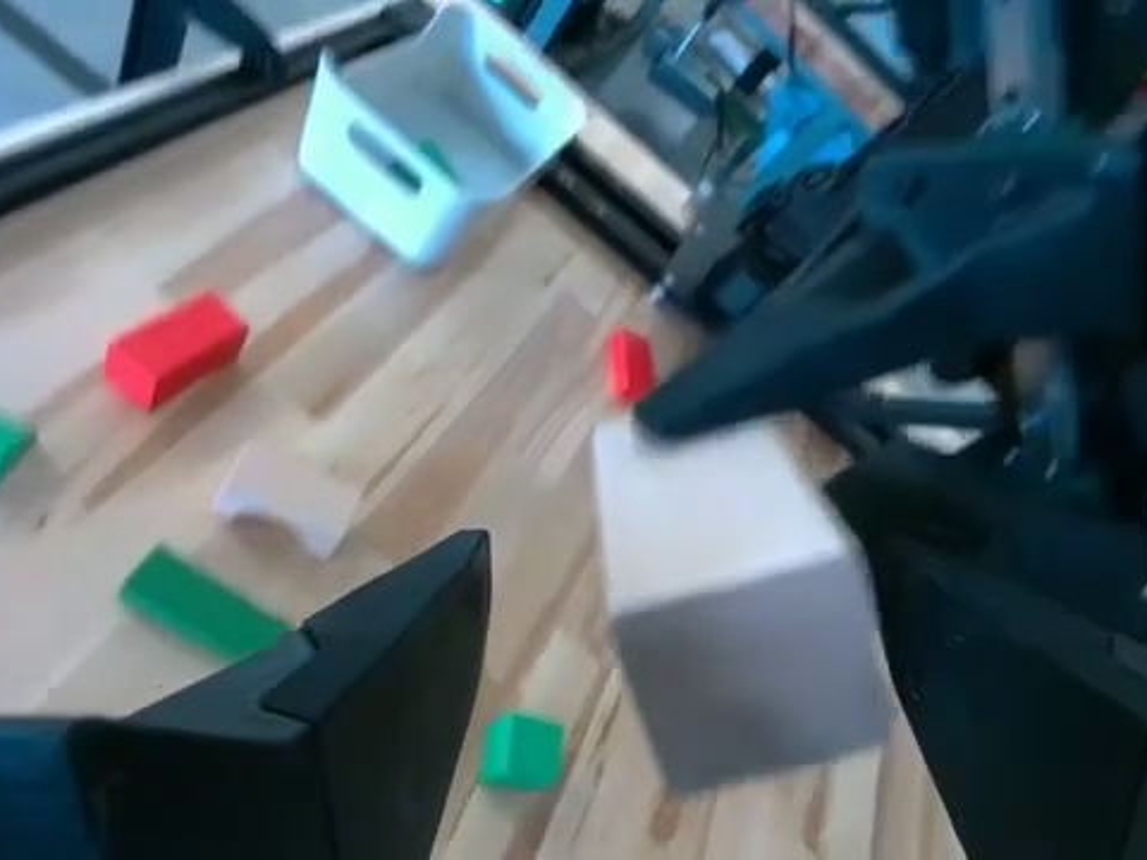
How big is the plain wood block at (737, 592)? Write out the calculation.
Actual size ≈ 4.8 cm
Opposite edges: (713, 435), (765, 773)
Size in the image = √((765 - 713)² + (773 - 435)²) = 342 px
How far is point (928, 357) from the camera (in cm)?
12.7
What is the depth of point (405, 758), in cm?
7.5
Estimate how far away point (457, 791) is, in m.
0.382
